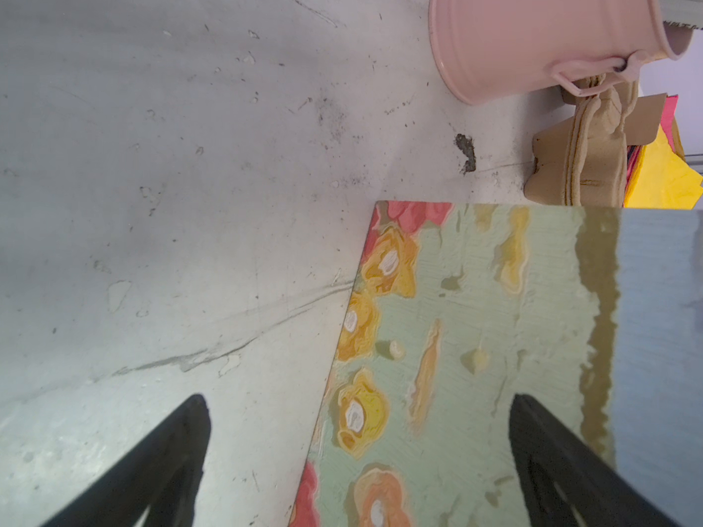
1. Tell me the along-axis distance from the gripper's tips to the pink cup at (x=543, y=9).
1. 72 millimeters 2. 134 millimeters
2
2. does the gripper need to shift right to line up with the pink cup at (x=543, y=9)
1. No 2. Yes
2
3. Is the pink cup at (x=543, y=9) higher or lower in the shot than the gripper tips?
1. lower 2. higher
2
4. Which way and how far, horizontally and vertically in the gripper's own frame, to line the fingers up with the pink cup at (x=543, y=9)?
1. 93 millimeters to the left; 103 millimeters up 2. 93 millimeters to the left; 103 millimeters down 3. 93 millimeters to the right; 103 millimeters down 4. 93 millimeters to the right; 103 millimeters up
4
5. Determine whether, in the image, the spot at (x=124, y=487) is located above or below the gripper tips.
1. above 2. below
2
